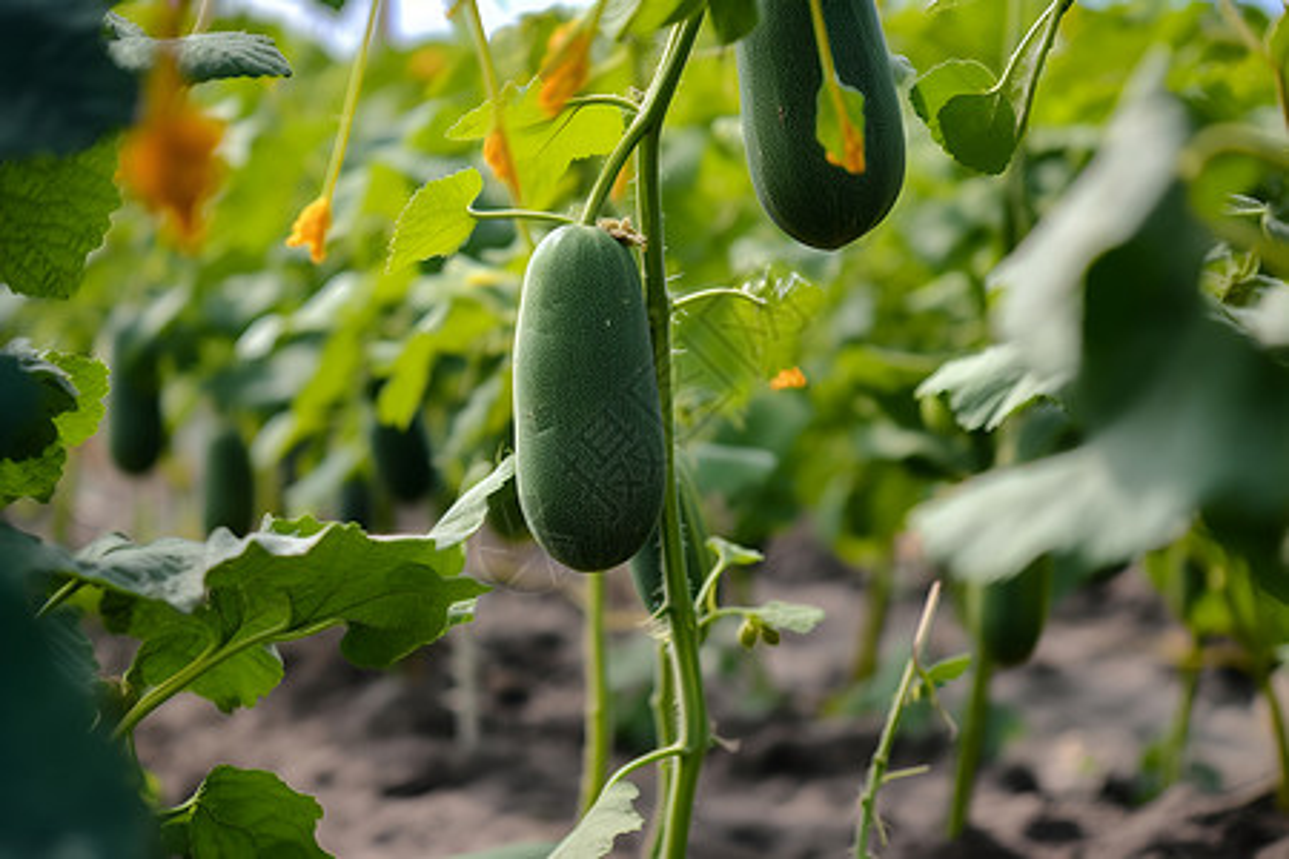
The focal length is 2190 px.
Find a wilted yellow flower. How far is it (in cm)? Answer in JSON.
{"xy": [173, 153], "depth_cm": 80.1}
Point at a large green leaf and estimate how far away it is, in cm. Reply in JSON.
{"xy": [264, 599], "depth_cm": 100.8}
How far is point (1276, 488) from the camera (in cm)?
70.1
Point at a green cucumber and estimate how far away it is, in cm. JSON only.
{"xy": [585, 402], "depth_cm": 95.9}
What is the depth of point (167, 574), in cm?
92.8
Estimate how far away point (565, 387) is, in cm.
96.1
